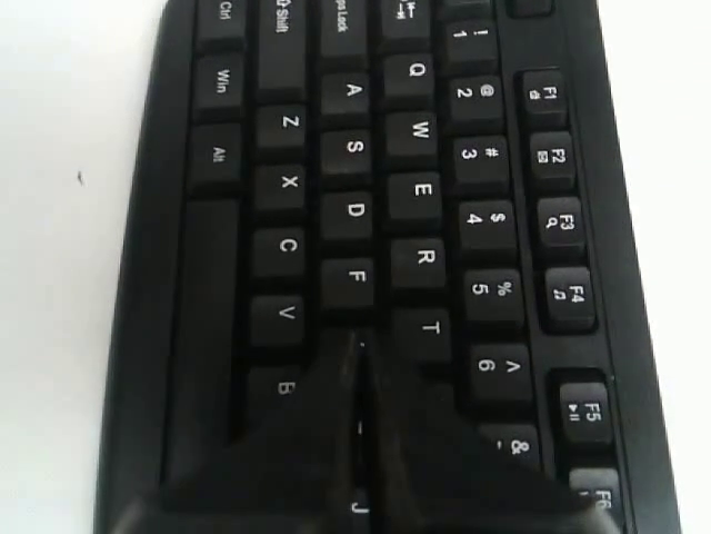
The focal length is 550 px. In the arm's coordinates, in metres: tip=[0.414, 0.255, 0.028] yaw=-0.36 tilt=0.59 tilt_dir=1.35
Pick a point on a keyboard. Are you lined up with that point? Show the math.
Keyboard: at (396, 167)
Going straight down, the gripper lands at: (366, 394)
Error right in the picture ≈ 0.007 m
Error up in the picture ≈ 0.063 m
Picture right, in the arm's axes = (cos(yaw), sin(yaw)) = (cos(-0.36), sin(-0.36)) = (0.936, -0.352)
Picture up, in the arm's axes = (-sin(yaw), cos(yaw)) = (0.352, 0.936)
Move = error right * picture right + error up * picture up = 0.007 * (0.936, -0.352) + 0.063 * (0.352, 0.936) = (0.029, 0.057) m
New position = tip + move = (0.414, 0.255) + (0.029, 0.057) = (0.443, 0.312) m
Distance to move = sqrt(0.029^2 + 0.057^2) = 0.064 m
Lined up (within 0.02 m)? 0.064 >= 0.02, so no
